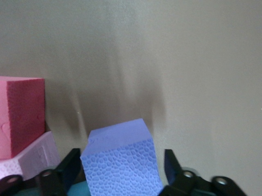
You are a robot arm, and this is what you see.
1. What lateral correction lines the TCP up with the red block @ column 20, row 116 (cm)? Tell me briefly.
8.0cm left, more or less.
2. What's the camera's distance to the purple block @ column 120, row 163 (cm)? Tell me briefly.
12.3cm or so.
3. Up or down relative to the camera picture to get the arm pointing at the red block @ column 20, row 116? Tell me briefly.
Up in the wrist-cam view.
